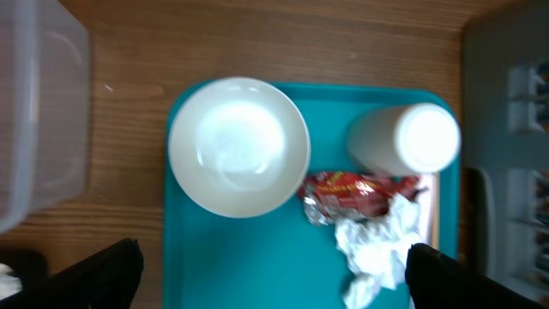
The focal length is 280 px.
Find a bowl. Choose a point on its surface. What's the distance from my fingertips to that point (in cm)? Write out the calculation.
Where the fingertips would meet: at (272, 253), depth ≈ 9.5 cm
Bowl: at (238, 147), depth ≈ 27.1 cm
Ahead = object depth - fingertip depth = 27.1 - 9.5 = 17.6 cm
Right of the fingertips ≈ -3.5 cm
Down from the fingertips ≈ -4.2 cm
Straight-line distance = √(ahead² + right² + down²) = √(17.6² + (-3.5)² + (-4.2)²) = 18.4 cm
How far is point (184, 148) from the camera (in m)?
0.240
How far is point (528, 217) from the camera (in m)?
0.251
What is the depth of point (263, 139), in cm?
27.4
